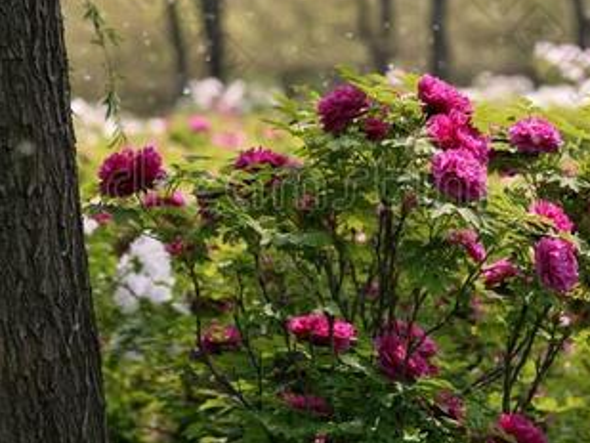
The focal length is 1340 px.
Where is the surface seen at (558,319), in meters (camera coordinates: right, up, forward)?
(0.67, -0.25, 3.39)

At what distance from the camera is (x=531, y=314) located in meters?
3.49

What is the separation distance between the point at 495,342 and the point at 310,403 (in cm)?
98

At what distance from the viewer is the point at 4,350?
9.86ft

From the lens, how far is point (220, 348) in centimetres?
363

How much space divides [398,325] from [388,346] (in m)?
0.40

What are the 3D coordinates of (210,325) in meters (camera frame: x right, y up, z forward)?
(-0.25, -0.31, 3.97)

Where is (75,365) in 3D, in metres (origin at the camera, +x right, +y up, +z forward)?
(-0.50, -0.33, 3.11)

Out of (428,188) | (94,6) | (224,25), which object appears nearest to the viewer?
(428,188)

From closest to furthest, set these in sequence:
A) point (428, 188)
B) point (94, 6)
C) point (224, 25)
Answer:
point (428, 188), point (94, 6), point (224, 25)

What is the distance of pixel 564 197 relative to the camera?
10.8 feet

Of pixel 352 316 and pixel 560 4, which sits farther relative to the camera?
pixel 560 4

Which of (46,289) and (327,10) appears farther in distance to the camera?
(327,10)

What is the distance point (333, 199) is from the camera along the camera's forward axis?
3.21m

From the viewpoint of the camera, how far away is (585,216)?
3.28 m

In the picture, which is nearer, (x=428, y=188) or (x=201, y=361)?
(x=428, y=188)

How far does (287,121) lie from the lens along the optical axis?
344cm

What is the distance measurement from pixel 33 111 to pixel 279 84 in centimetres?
2811

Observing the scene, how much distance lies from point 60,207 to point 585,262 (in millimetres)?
1243

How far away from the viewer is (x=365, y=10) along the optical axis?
2863 centimetres

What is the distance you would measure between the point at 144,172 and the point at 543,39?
3363 centimetres

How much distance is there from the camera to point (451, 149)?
296 centimetres

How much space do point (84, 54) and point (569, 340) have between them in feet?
89.6
